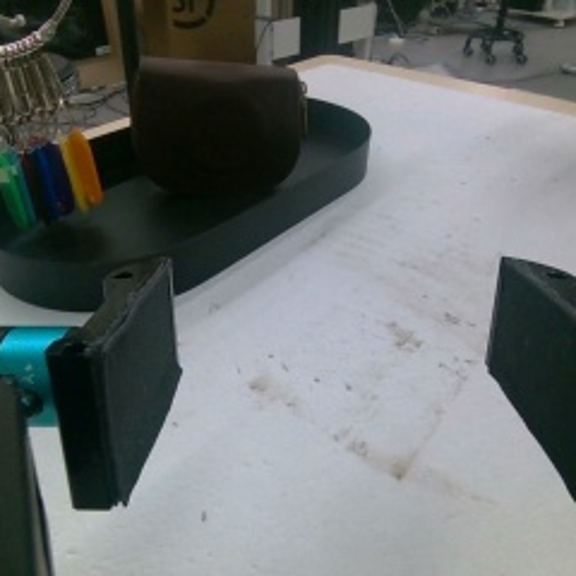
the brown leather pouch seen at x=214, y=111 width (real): 4.2 inches.
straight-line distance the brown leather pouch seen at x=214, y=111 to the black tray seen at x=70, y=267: 5.3 inches.
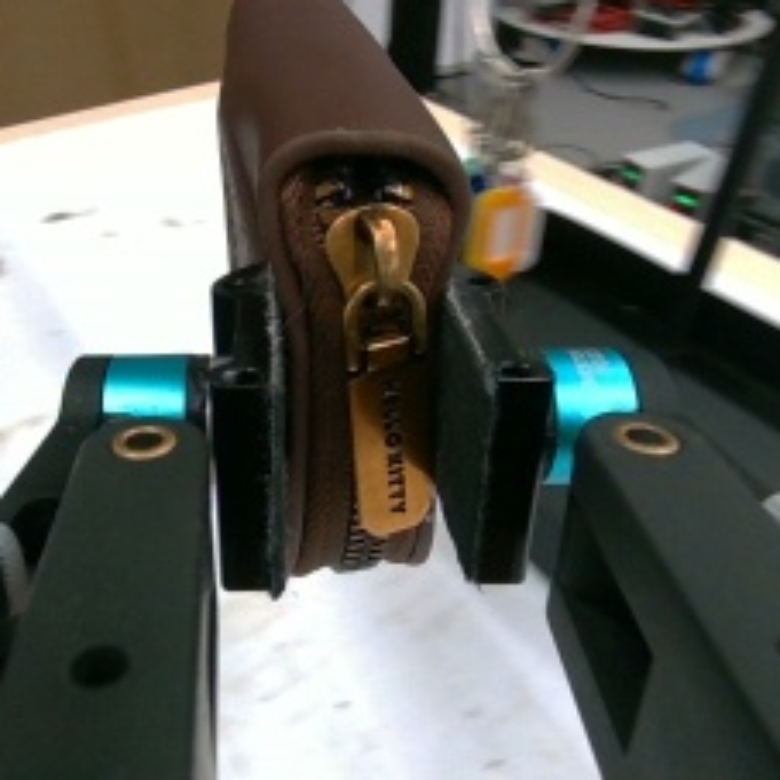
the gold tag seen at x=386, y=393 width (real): 0.4 inches.
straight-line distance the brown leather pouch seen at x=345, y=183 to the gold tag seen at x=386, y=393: 1.1 inches.
